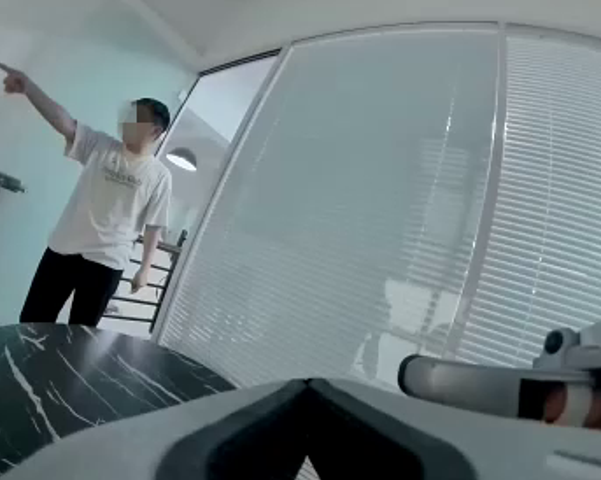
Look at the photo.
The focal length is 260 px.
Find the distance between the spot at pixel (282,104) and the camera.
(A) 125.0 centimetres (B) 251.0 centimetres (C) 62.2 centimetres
(A)
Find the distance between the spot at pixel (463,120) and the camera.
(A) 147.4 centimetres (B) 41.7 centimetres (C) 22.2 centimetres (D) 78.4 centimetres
(D)
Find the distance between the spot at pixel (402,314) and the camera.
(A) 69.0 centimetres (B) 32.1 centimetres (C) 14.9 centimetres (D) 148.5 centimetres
(A)
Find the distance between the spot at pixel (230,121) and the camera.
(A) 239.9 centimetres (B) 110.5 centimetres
(A)
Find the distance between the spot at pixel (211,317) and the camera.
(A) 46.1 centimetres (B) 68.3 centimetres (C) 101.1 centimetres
(C)
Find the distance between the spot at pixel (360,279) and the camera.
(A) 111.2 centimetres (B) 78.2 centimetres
(B)
